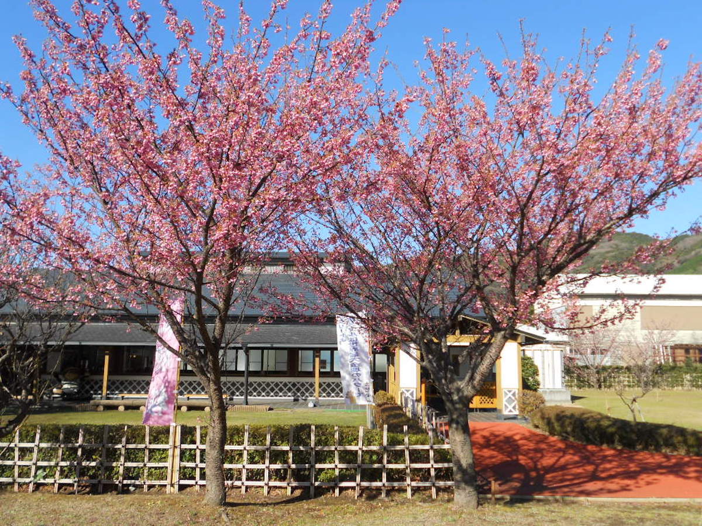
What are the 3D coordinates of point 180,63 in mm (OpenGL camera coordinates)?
(-2310, 2706, -7301)

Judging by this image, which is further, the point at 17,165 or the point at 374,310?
the point at 374,310

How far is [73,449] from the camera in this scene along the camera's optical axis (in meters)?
10.4

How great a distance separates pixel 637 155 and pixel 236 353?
781 inches

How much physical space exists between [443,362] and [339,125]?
440 centimetres

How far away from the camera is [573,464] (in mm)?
12516

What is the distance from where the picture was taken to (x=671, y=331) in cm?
4078

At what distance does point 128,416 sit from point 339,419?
302 inches

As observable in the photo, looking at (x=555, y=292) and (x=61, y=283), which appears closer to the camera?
(x=555, y=292)

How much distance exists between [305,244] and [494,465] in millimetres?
6834

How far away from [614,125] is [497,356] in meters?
3.92

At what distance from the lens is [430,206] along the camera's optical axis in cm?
903

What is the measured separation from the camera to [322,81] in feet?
25.3

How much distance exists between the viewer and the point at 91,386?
2356 centimetres

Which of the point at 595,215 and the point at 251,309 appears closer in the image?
the point at 595,215

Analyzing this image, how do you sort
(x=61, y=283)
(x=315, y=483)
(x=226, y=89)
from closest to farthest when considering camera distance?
(x=226, y=89) → (x=315, y=483) → (x=61, y=283)

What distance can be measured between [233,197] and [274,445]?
5405 mm

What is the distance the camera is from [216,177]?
731cm

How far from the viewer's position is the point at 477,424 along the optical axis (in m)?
17.7

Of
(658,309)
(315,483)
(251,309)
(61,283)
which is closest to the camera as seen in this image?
(315,483)

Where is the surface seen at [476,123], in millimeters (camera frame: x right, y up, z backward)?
(2013, 2238, -8648)

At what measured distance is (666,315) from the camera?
42781mm

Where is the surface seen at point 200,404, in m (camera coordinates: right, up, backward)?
(-5.89, -5.54, -21.06)
